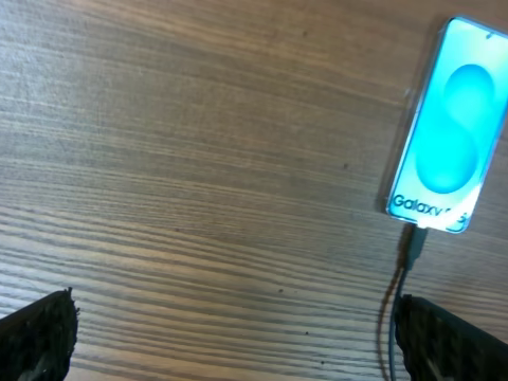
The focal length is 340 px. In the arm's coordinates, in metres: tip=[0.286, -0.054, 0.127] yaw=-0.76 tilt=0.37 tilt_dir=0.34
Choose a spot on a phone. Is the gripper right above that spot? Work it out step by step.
Phone: pixel (481, 54)
Spot straight below the gripper: (205, 214)
Offset right in the image ≈ 0.195 m
Offset up in the image ≈ 0.112 m
Image right, in the arm's axes = (cos(yaw), sin(yaw)) = (cos(-0.76), sin(-0.76)) = (0.725, -0.689)
Image up, in the arm's axes = (-sin(yaw), cos(yaw)) = (0.689, 0.725)
Move = offset right · image right + offset up · image up = 0.195 · (0.725, -0.689) + 0.112 · (0.689, 0.725) = (0.219, -0.053) m
New position = tip + move = (0.286, -0.054) + (0.219, -0.053) = (0.505, -0.107) m
Distance to move = √(0.219² + (-0.053)²) = 0.225 m
Lined up (within 0.02 m)? 0.225 ≥ 0.02, so no
